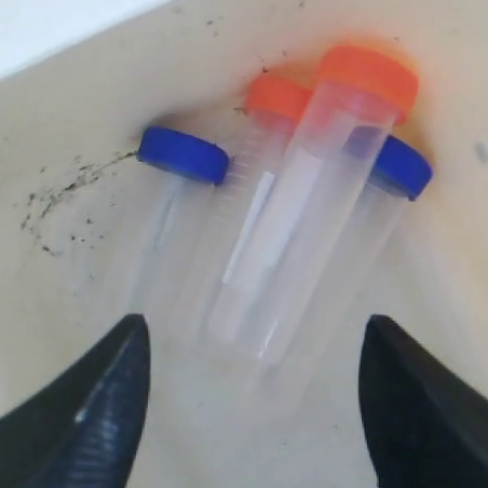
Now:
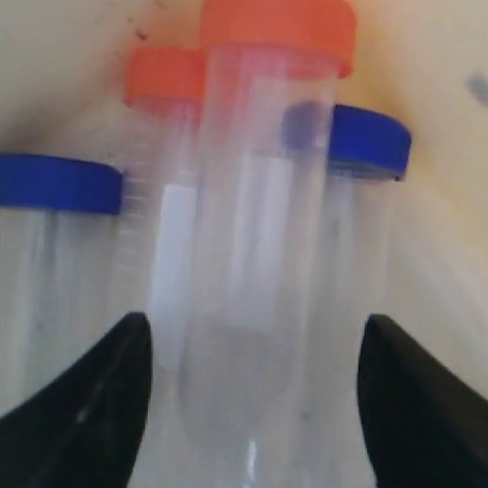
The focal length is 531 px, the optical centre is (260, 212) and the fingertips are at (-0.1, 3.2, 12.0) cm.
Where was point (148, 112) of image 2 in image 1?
[259, 120]
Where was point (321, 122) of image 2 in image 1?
[374, 148]
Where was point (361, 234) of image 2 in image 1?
[371, 232]
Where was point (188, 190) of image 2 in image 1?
[274, 177]
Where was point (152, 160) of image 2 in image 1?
[256, 152]
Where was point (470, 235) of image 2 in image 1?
[457, 251]
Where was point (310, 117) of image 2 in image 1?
[368, 142]
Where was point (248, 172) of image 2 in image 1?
[319, 172]
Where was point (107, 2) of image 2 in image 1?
[251, 48]
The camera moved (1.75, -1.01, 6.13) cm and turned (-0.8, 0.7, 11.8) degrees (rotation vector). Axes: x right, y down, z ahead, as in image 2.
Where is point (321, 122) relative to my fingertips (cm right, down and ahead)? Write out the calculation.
Match in image 1: (374, 148)
Lens distortion: small
With the camera's turn undone = (374, 148) rotated by (0.8, -0.7, -11.8) degrees = (351, 119)
Shift in x = 351 - 321 = 30 px
Pixels from centre = 351 - 260 = 91 px
Depth = (focal length * move right - pixels from centre * move ahead) / shift = (531 * 1.75 - 91 * 6.13) / 30 = (929.25 - 557.83) / 30 = 371.42 / 30 = 12.4 cm
Right of the camera = (x - centre x) * depth / focal length = (321 - 260) * 12.4 / 531 = 1.4 cm
Down from the camera = (y - centre y) * depth / focal length = (122 - 212) * 12.4 / 531 = -2.1 cm
Offset = (right, down, depth) - fingertips = (1.4, -2.1, 12.4) - (-0.1, 3.2, 12.0) = (1.5, -5.3, 0.4) cm
Would the fingertips close on that exact spot? no
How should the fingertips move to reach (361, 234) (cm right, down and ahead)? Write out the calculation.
Match in image 1: (371, 232)
Lens distortion: small
With the camera's turn undone = (371, 232) rotated by (0.8, -0.7, -11.8) degrees = (365, 202)
Shift in y = 202 - 234 = -32 px
Pixels from centre = 202 - 212 = -10 px
Depth = (focal length * move down - pixels from centre * move ahead) / shift = (531 * (-1.01) - (-10) * 6.13) / (-32) = (-536.31 - (-61.3)) / (-32) = -475.01 / (-32) = 14.8 cm
Right of the camera = (x - centre x) * depth / focal length = (361 - 260) * 14.8 / 531 = 2.8 cm
Down from the camera = (y - centre y) * depth / focal length = (234 - 212) * 14.8 / 531 = 0.6 cm
Offset = (right, down, depth) - fingertips = (2.8, 0.6, 14.8) - (-0.1, 3.2, 12.0) = (2.9, -2.6, 2.8) cm
Would the fingertips close on that exact spot? no
